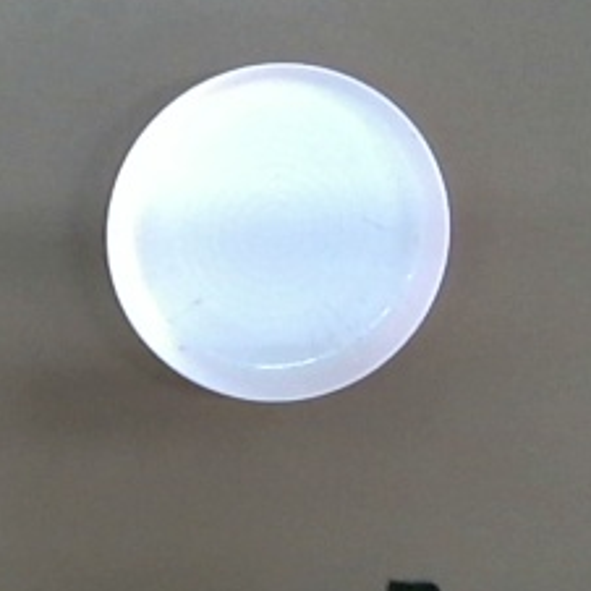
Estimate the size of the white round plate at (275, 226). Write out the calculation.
Physical size ~ 18.4 cm
Edge pixels: (157, 353), (399, 111)
Apparent size = sqrt((399 - 157)**2 + (353 - 111)**2) = 342 px
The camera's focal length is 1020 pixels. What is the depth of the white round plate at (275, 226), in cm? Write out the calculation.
Depth = focal length * physical size / apparent size = 1020 * 18.4 / 342 = 54.9 cm
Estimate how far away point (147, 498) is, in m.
0.587
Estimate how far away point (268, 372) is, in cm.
56.5
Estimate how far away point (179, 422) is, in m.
0.580
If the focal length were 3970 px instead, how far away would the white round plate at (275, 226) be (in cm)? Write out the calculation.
Depth = focal length * physical size / apparent size = 3970 * 18.4 / 342 = 213.6 cm
